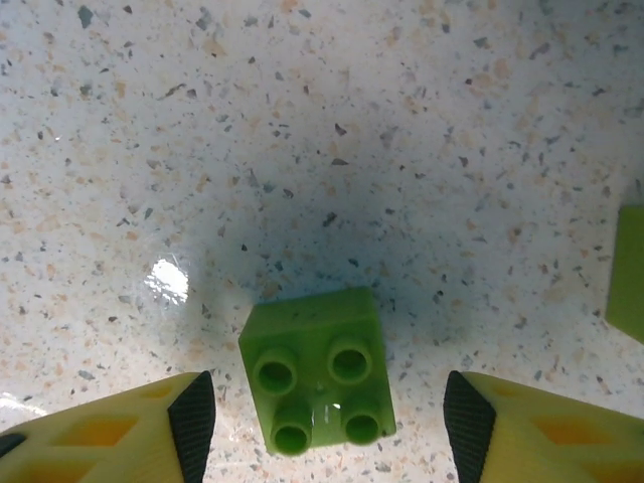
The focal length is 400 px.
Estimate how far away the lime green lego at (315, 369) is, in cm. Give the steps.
Physical span ~ 3.5 cm
Endpoints: (303, 298), (329, 445)
Span in the image = sqrt((329 - 303)**2 + (445 - 298)**2) = 149 px
Distance = focal length * physical span / span in the image = 400 * 3.5 / 149 = 9.4 cm
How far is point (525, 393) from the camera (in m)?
0.076
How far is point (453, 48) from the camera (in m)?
0.089
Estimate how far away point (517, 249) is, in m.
0.100
